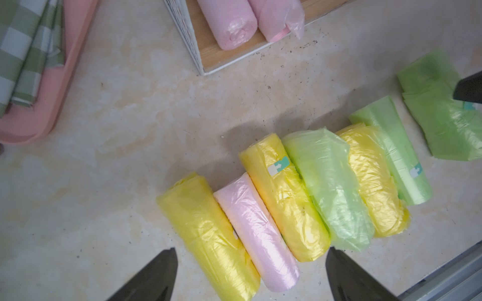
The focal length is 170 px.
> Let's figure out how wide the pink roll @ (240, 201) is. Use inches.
1.6 inches
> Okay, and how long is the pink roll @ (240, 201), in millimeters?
122 millimeters or so.
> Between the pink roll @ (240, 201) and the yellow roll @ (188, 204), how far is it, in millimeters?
My estimate is 52 millimeters.
